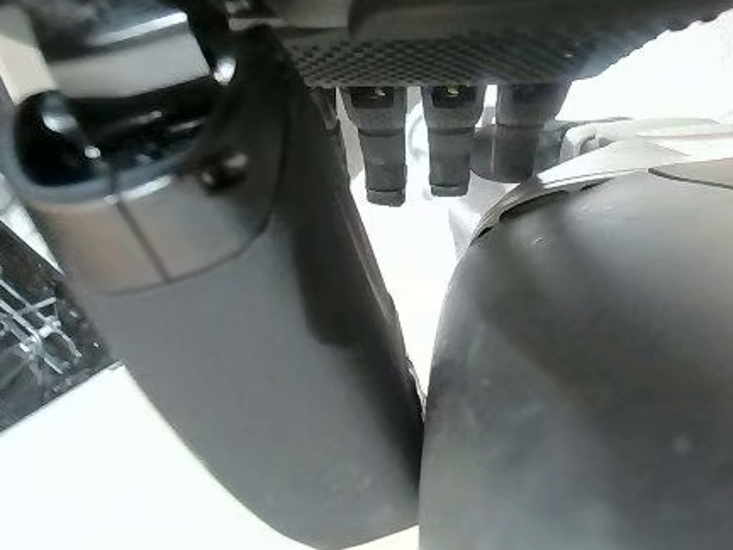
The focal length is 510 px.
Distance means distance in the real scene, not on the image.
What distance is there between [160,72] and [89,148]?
10 millimetres

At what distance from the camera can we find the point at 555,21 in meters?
0.060

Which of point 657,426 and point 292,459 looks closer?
point 657,426

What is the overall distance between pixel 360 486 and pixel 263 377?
0.026 meters

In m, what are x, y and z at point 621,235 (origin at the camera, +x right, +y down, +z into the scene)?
(0.042, -0.007, 0.081)

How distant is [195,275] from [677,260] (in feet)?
0.205

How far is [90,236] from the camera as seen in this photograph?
2.06 inches

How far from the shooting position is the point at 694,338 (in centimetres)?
5.7

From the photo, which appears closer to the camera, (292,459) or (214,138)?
(214,138)

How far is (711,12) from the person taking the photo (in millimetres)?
55

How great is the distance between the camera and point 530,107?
0.128 m

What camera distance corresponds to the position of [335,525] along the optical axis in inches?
3.16

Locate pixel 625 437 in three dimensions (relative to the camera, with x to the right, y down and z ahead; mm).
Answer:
(27, 17, 51)

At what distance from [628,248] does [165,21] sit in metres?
0.067

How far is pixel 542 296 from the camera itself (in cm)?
7.5

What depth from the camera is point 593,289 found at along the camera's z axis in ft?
0.231

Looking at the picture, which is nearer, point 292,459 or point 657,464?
point 657,464

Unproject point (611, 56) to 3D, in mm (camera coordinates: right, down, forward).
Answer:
(34, -31, 70)

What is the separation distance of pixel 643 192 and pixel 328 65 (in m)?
0.062

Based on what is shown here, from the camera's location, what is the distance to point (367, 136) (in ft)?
0.452

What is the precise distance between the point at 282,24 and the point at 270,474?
0.190 ft
